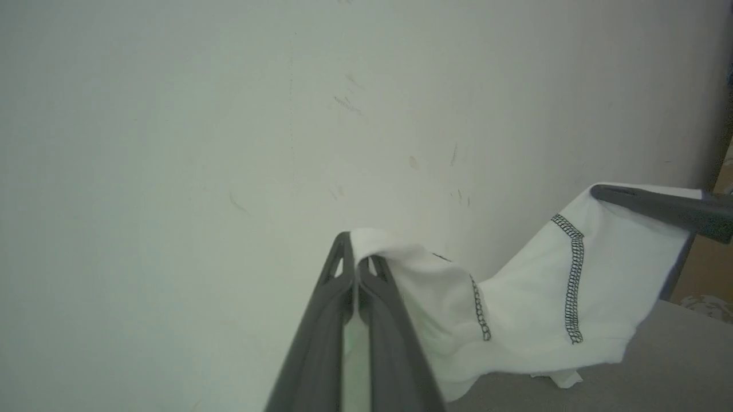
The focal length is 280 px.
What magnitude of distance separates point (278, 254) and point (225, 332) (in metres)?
0.098

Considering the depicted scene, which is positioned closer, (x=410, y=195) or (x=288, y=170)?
(x=288, y=170)

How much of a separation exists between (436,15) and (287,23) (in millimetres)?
160

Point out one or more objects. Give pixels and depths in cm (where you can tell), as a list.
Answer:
- garment (538,309)
- pale wall (172,142): 23.4 cm

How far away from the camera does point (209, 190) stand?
25.2cm

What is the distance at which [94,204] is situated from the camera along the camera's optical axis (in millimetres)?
221

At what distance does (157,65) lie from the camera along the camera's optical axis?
8.59 inches

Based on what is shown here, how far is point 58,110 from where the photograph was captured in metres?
0.200

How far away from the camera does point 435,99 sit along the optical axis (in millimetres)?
318

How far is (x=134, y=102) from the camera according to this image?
0.218m

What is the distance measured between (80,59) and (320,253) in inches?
10.10

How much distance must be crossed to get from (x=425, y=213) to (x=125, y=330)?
12.91 inches

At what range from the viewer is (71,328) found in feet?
0.767

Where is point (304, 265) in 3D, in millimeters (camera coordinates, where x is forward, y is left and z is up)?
(304, 64, -73)

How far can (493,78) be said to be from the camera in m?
0.341

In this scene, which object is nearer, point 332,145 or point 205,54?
point 205,54

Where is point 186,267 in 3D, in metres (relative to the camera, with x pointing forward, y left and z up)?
(0.259, 0.165, -0.065)
